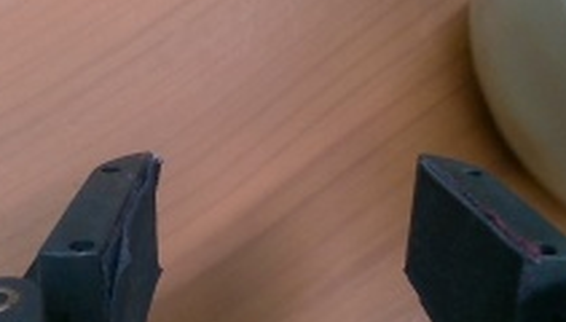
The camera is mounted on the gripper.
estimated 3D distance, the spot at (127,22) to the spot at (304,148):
0.056 m
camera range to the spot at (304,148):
0.148 m
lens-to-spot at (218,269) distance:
0.136 m
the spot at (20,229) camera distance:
0.129 m
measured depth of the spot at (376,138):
0.153 m
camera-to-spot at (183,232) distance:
0.137 m
